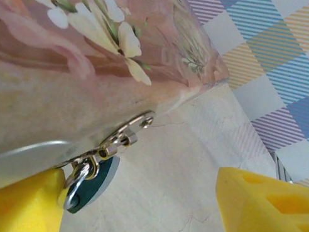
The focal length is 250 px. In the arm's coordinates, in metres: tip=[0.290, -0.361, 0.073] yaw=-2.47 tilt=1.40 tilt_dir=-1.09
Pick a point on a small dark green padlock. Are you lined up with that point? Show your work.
Small dark green padlock: at (89, 184)
Where the gripper would land if lowered straight down: (56, 218)
Offset right in the picture ≈ -0.014 m (as if seen from straight overhead; perspective puts the point's pixel right of the landing spot)
Offset up in the picture ≈ -0.003 m
Picture right, in the arm's axes = (cos(yaw), sin(yaw)) = (cos(-2.47), sin(-2.47)) = (-0.783, -0.622)
Picture up, in the arm's axes = (-sin(yaw), cos(yaw)) = (0.622, -0.783)
Move = offset right · picture right + offset up · picture up = -0.014 · (-0.783, -0.622) + (-0.003) · (0.622, -0.783) = (0.009, 0.011) m
Goal = tip + move = (0.290, -0.361) + (0.009, 0.011) = (0.299, -0.350) m
Length of the move = √(0.009² + 0.011²) = 0.014 m
Lined up (within 0.02 m)? 0.014 < 0.02, so yes
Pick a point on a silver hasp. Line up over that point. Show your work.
Silver hasp: at (130, 127)
Where the gripper would land if lowered straight down: (56, 218)
Offset right in the picture ≈ -0.019 m (as if seen from straight overhead; perspective puts the point's pixel right of the landing spot)
Offset up in the picture ≈ 0.007 m
Picture right, in the arm's axes = (cos(yaw), sin(yaw)) = (cos(-2.47), sin(-2.47)) = (-0.783, -0.622)
Picture up, in the arm's axes = (-sin(yaw), cos(yaw)) = (0.622, -0.783)
Move = offset right · picture right + offset up · picture up = -0.019 · (-0.783, -0.622) + 0.007 · (0.622, -0.783) = (0.019, 0.006) m
Goal = tip + move = (0.290, -0.361) + (0.019, 0.006) = (0.309, -0.355) m
Length of the move = √(0.019² + 0.006²) = 0.01992 m
Lined up before the move (within 0.02 m)? 0.01992 < 0.02, so yes
